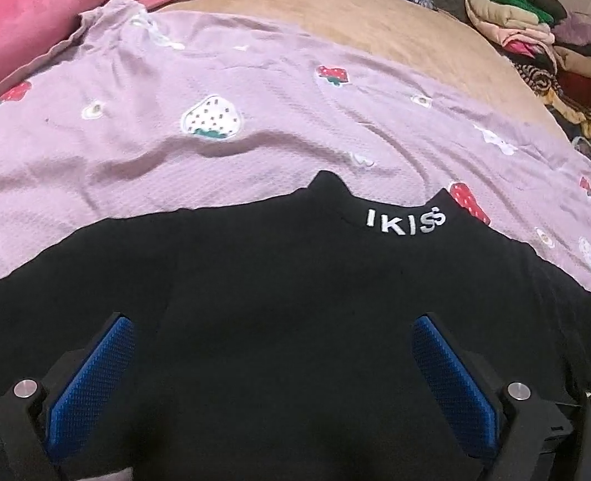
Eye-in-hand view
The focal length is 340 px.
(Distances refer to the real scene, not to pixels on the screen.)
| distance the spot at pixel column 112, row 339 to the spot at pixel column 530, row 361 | 0.320 metres |
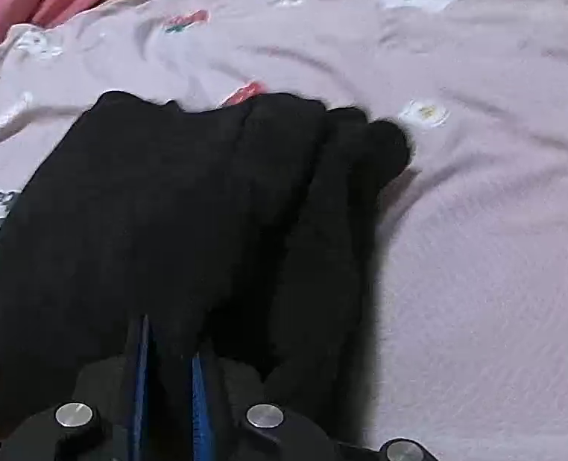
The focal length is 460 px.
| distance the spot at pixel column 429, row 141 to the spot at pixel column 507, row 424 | 0.180 metres |
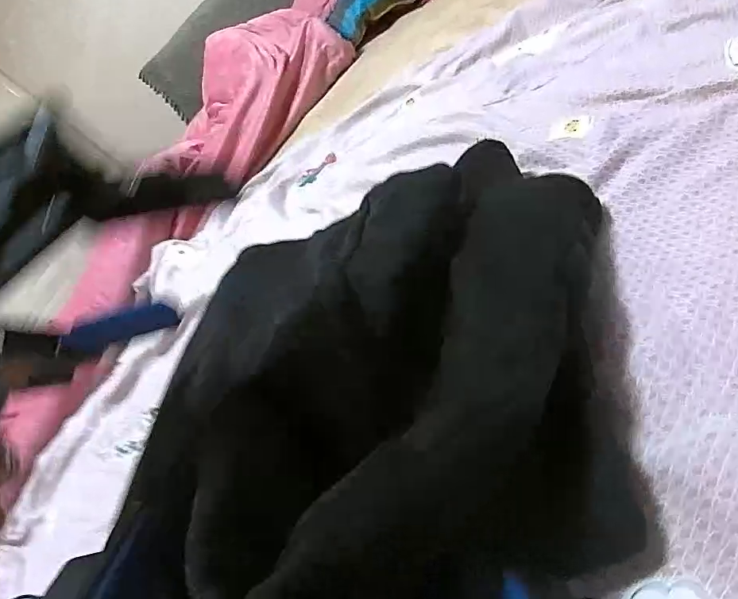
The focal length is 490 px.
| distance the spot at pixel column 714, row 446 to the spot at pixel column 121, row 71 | 2.889 metres |
